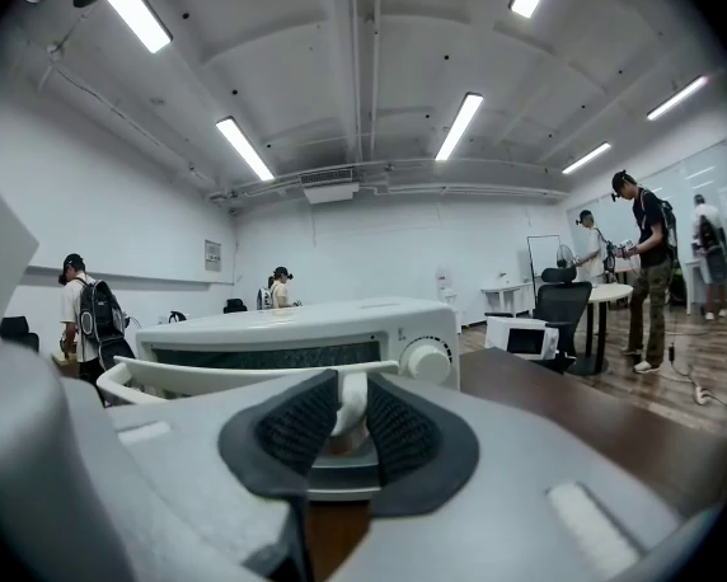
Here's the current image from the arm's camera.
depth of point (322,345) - 18 cm
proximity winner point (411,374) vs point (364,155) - point (411,374)
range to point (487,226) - 368 cm
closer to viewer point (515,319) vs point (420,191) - point (515,319)
